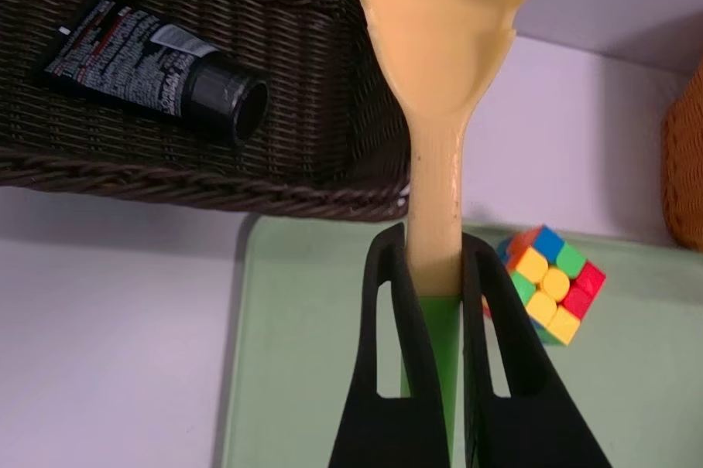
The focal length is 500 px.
the black tube at (156,65) physical width = 5.7 cm
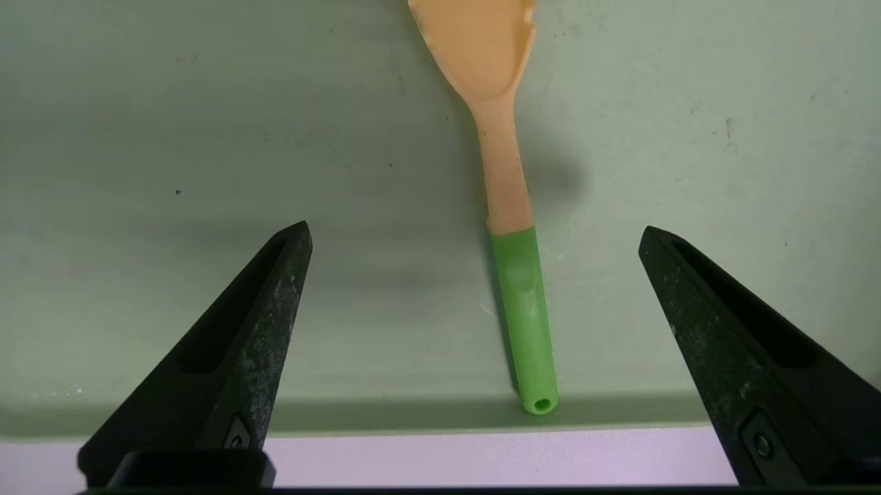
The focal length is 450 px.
the green handle at (527,322) physical width = 1.4 cm
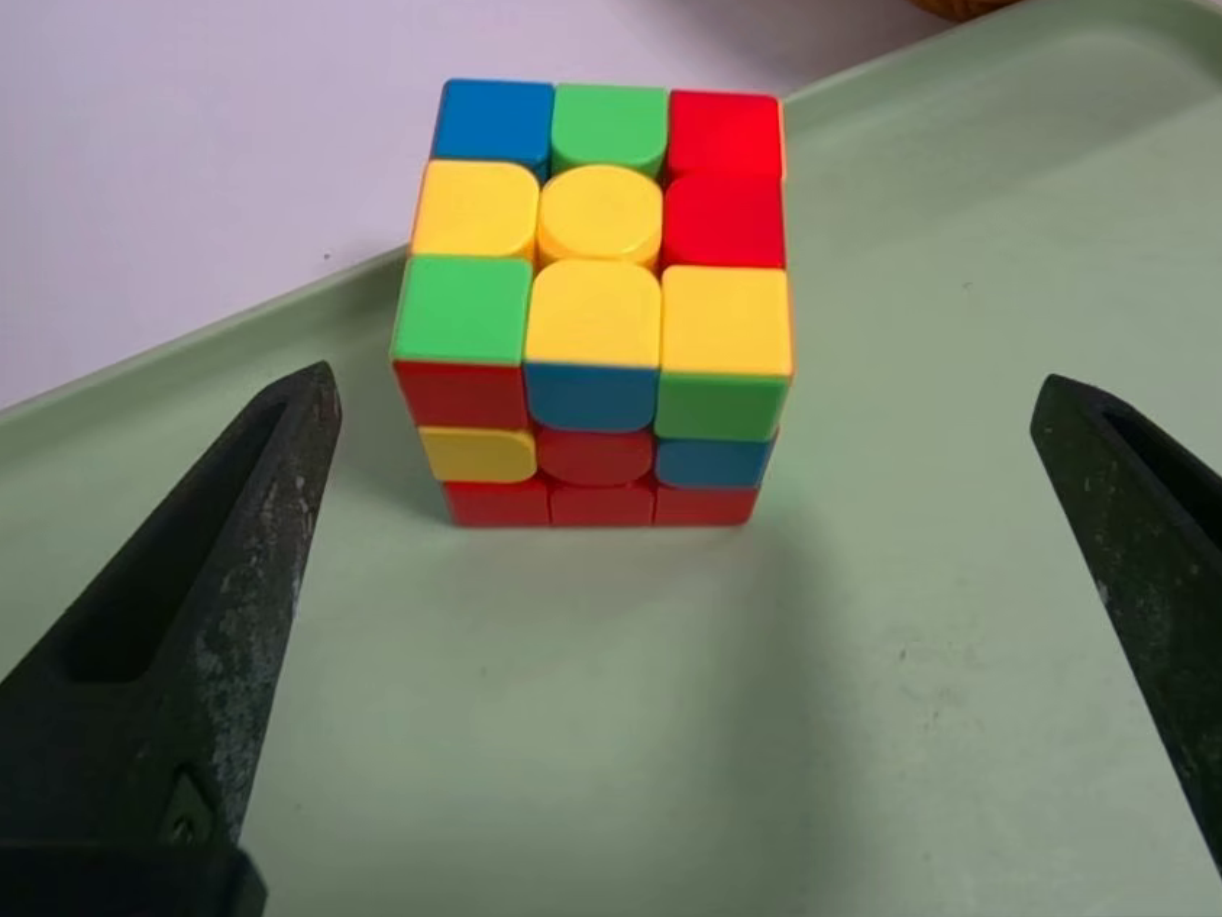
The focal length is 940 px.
the multicoloured puzzle cube at (592,307) physical width = 5.5 cm
